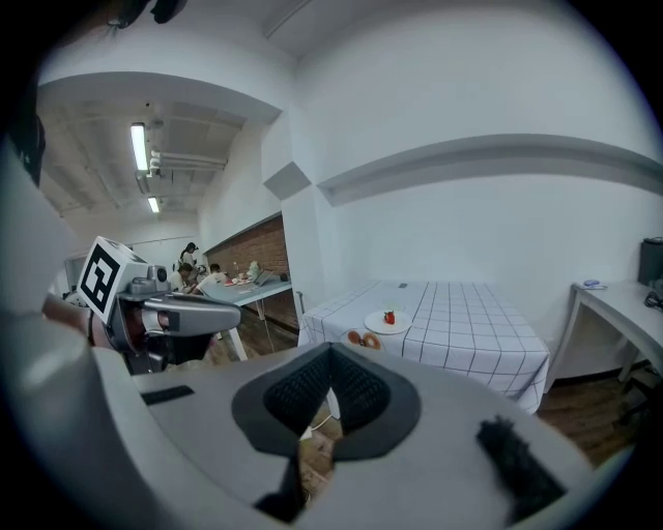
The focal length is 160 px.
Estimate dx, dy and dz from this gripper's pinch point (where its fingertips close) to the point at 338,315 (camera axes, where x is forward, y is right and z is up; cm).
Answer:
(48.5, 2.7, -14.8)

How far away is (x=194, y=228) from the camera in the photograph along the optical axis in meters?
4.224

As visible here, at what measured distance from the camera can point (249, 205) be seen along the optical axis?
1747 millimetres

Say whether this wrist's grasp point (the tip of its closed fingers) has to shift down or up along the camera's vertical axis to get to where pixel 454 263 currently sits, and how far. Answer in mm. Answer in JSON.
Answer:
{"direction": "up", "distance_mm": 55}

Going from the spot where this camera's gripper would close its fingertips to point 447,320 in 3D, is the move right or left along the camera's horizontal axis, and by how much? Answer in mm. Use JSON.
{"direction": "right", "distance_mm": 379}

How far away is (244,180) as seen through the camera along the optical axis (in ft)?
5.749

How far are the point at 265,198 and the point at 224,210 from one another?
60.71 inches

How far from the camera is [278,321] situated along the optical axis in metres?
2.093

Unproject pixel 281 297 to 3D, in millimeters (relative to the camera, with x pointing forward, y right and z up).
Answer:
(1925, -664, -435)

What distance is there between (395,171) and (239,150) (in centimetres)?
226.5

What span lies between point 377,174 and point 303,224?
0.620 m

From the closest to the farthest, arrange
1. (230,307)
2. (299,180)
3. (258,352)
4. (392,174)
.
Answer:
(230,307) < (392,174) < (299,180) < (258,352)

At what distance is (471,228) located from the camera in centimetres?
64.6

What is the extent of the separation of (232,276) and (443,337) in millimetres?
3516

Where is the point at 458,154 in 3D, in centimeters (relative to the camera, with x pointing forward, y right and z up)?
(59.7, 66.9, 58.3)

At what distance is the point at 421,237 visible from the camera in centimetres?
82.5

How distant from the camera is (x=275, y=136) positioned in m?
0.952

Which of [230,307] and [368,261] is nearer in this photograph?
[230,307]

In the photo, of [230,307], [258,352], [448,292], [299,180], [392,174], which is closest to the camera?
[230,307]

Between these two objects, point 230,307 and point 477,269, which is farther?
point 477,269

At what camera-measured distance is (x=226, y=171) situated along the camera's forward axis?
7.140 ft

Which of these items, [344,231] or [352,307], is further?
[344,231]

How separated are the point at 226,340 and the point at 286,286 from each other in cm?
135.8

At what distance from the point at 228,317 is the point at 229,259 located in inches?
134.13

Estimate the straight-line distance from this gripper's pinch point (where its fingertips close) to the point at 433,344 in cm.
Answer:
38.9

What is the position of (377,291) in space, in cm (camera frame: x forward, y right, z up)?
(81.6, 24.0, -14.9)

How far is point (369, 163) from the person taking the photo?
30.59 inches
